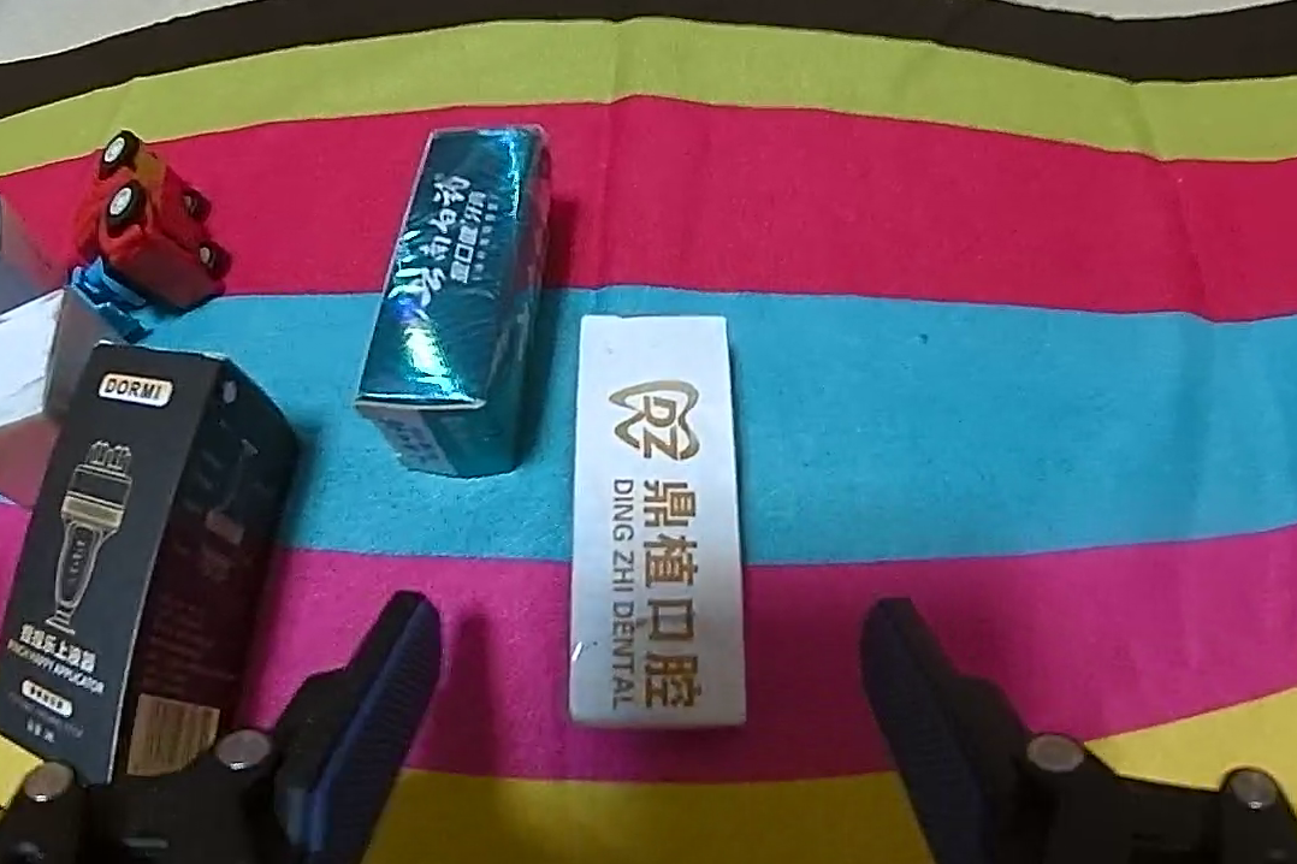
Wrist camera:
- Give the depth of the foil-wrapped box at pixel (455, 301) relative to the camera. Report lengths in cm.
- about 13.1 cm
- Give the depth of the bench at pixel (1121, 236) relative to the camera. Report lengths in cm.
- about 18.2 cm
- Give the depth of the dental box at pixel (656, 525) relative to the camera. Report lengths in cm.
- about 12.9 cm
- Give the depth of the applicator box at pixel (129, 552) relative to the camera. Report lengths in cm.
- about 10.2 cm
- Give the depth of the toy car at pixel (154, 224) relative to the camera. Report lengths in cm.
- about 14.7 cm
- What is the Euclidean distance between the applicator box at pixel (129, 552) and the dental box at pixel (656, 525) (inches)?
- about 3.7 in
